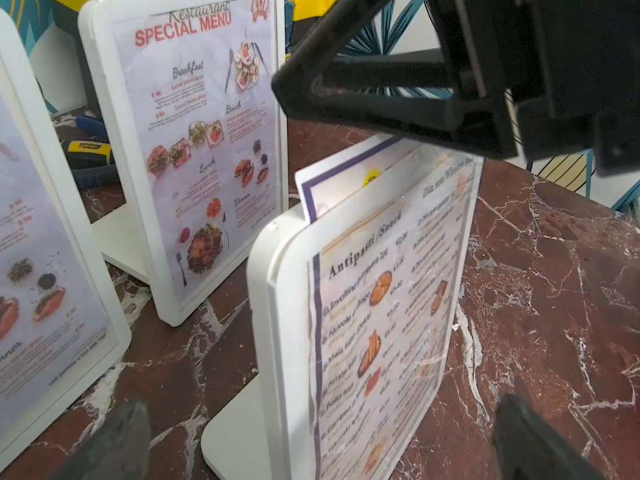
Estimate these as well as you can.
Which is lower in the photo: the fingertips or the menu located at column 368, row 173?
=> the fingertips
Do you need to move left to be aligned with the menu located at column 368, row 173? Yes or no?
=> no
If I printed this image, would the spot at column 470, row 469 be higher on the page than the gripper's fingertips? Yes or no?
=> no
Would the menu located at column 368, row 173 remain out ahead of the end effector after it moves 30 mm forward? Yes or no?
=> yes
